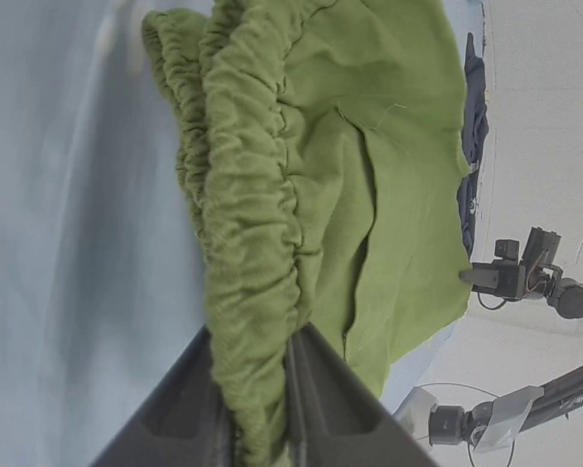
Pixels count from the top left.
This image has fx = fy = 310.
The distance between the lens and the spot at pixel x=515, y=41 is 32.3 inches.
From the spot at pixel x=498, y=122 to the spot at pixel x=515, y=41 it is 12.1 inches.
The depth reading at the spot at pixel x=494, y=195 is 36.0 inches.
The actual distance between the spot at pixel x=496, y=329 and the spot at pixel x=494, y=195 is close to 16.4 inches.
